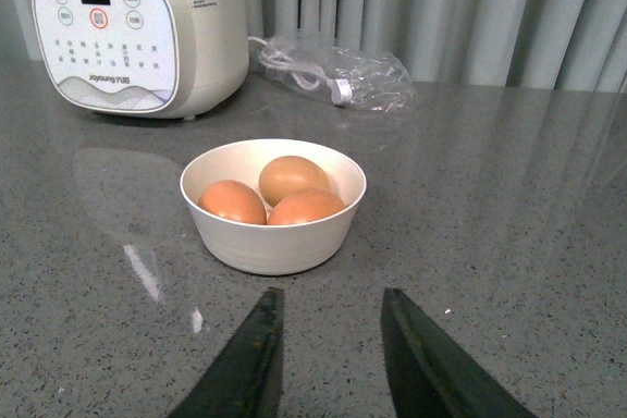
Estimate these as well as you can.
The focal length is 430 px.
what is distance of the white bowl near (262, 250) to the camera
Measure in millimeters.
247

How much jaw opening does the white bowl near (262, 250) require? Measure in millimeters.
97

